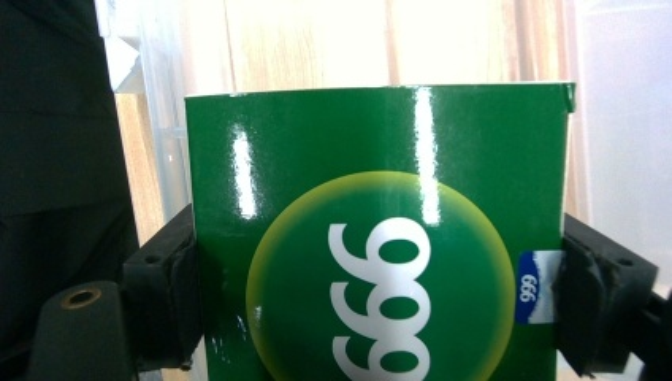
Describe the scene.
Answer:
A glossy green box with a round emblem and white digits printed sideways sits between two black gripper jaws. Behind it is a light wood-grain surface, with clear plastic at the sides. A dark, black area fills the left edge of the view.
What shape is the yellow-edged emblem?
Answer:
The yellow-edged emblem is round, like a circle.
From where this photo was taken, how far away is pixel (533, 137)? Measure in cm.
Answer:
6.9 cm
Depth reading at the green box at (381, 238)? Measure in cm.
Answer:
7.0 cm
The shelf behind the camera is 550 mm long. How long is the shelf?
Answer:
The shelf is 550 mm long.
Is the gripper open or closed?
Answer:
The gripper is open around the box, with one jaw on each side of it.
